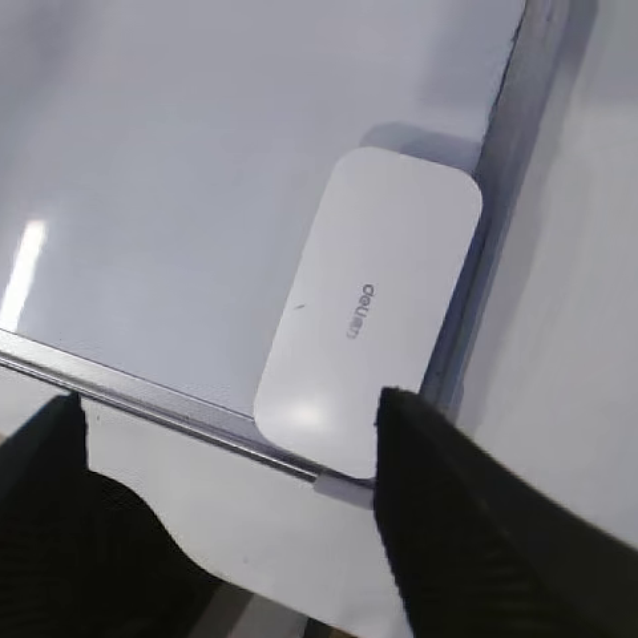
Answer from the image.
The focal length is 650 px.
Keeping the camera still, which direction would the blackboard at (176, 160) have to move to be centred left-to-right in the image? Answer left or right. Right
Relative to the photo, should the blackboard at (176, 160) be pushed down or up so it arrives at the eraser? Down
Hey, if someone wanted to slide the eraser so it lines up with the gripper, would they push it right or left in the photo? Left
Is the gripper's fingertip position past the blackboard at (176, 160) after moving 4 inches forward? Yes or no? No
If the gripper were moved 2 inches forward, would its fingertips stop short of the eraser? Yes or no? Yes
